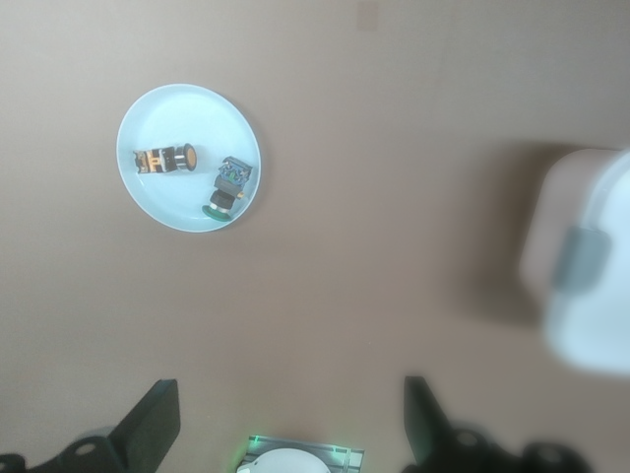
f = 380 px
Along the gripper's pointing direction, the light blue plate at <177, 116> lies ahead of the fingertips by 0.333 m.
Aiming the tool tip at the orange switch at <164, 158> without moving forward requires 0.176 m left and 0.134 m up.
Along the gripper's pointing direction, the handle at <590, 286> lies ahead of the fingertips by 0.198 m.
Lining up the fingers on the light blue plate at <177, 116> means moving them 0.168 m left and 0.190 m up.
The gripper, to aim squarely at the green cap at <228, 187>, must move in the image up.
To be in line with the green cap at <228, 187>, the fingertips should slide 0.103 m left.
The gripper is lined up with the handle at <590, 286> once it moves 0.271 m right and 0.000 m up.
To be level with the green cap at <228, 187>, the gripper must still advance 0.324 m.
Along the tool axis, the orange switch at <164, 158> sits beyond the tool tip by 0.309 m.
